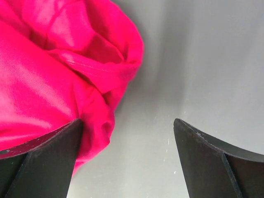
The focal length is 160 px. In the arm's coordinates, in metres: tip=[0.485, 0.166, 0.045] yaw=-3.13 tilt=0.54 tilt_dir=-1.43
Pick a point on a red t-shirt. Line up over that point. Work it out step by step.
Red t-shirt: pixel (57, 74)
Spot straight below the gripper: (129, 111)
Error right in the picture ≈ -0.056 m
Error up in the picture ≈ 0.044 m
Picture right, in the arm's axes = (cos(yaw), sin(yaw)) = (cos(-3.13), sin(-3.13)) = (-1.000, -0.012)
Picture up, in the arm's axes = (-sin(yaw), cos(yaw)) = (0.012, -1.000)
Move = error right × picture right + error up × picture up = -0.056 × (-1.000, -0.012) + 0.044 × (0.012, -1.000) = (0.057, -0.043) m
Target = tip + move = (0.485, 0.166) + (0.057, -0.043) = (0.542, 0.123) m
Distance to move = √(0.057² + (-0.043)²) = 0.071 m
Already lined up (within 0.02 m)? 0.071 ≥ 0.02, so no
